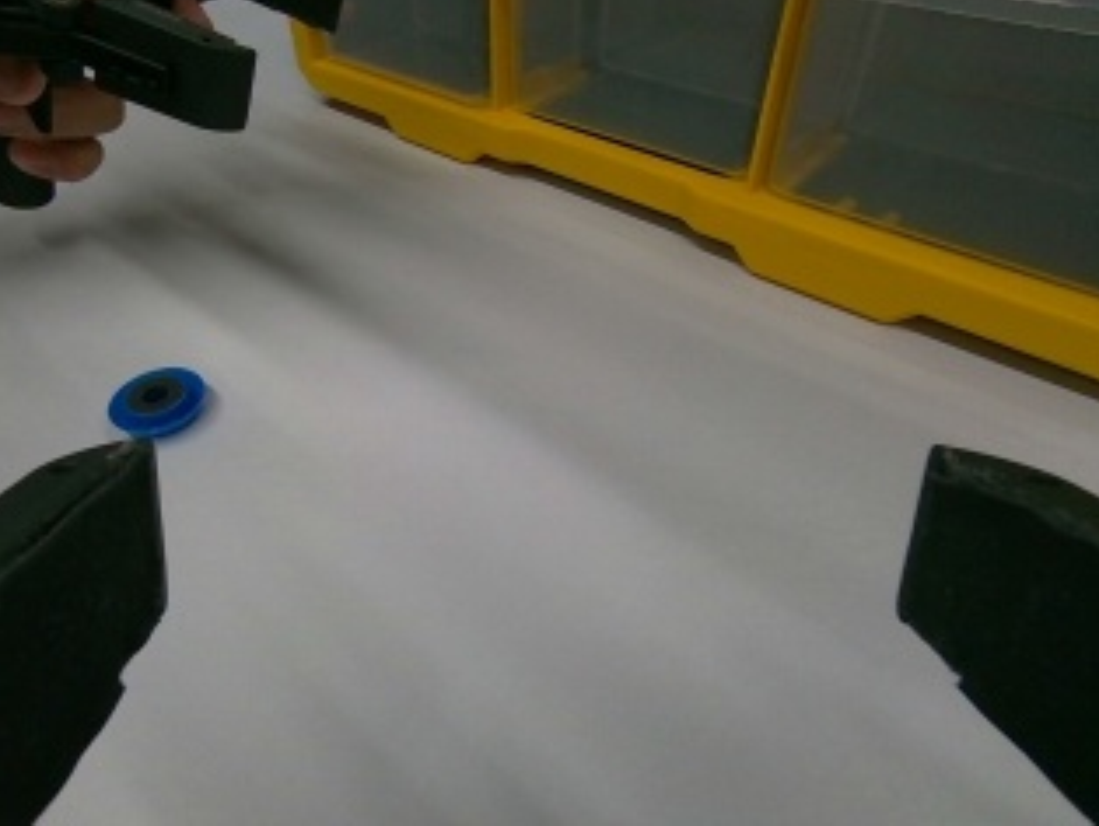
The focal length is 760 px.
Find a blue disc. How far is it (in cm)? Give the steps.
Pixel: (159, 400)
Edge pixels: (129, 432), (188, 373)
Span in the image = sqrt((188 - 129)^2 + (432 - 373)^2) = 83 px
True span: about 2.5 cm
Distance from the camera = focal length * true span / span in the image = 760 * 2.5 / 83 = 22.9 cm
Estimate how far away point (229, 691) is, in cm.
16.9
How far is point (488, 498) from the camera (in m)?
0.204
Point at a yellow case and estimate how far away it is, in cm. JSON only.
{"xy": [880, 274], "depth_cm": 23.8}
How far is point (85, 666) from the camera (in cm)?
7.2
